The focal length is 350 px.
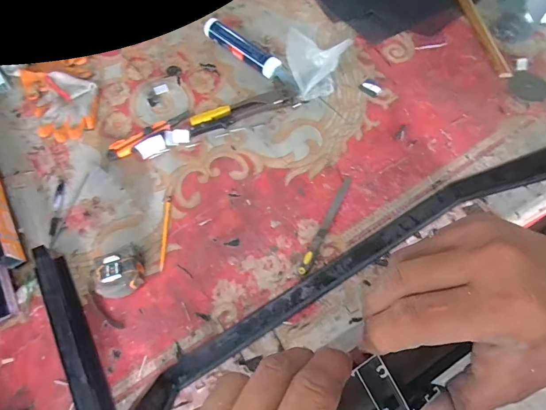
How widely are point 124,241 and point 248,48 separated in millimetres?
522

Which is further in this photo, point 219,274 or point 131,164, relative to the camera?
point 131,164

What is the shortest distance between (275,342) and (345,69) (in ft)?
2.091

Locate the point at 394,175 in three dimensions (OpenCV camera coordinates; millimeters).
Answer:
(251, -60, 724)

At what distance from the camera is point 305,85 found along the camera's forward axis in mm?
796

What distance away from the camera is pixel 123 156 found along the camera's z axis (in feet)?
2.487

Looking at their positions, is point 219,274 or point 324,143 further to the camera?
point 324,143

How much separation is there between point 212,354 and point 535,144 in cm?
76.3

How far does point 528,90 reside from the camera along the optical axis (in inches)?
31.45

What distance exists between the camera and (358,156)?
29.35 inches

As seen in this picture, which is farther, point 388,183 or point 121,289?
point 388,183

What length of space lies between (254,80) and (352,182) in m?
0.343

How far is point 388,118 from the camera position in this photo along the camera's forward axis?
2.597 feet

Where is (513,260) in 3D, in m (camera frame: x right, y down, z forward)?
(0.110, 0.025, 0.160)

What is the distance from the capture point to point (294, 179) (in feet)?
2.401

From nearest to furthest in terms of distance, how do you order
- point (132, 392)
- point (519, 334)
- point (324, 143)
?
point (519, 334) → point (132, 392) → point (324, 143)

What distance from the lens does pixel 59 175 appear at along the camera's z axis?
75.2 cm

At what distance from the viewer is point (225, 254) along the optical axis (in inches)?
26.30

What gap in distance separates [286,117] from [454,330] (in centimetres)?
68.5

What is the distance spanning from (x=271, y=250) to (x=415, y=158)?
357mm

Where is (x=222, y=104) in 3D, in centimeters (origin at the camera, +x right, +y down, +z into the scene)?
(-11.7, -23.3, 81.5)

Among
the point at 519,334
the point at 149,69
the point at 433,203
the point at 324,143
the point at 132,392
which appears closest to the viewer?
the point at 519,334

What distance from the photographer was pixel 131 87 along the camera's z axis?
850 mm
